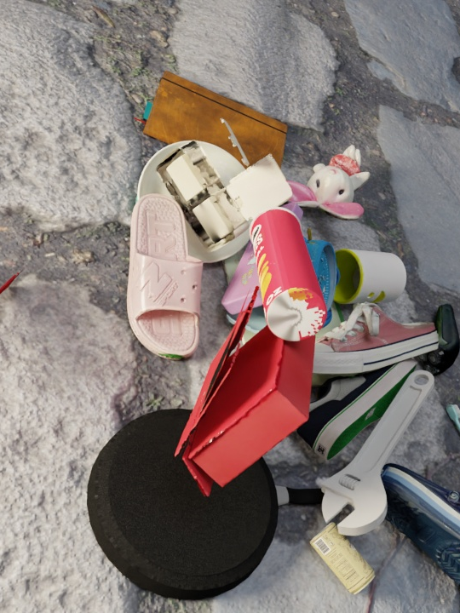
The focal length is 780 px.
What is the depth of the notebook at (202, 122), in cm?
131.9
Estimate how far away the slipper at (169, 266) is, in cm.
103.3
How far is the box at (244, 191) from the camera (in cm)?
104.6
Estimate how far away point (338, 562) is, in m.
0.919
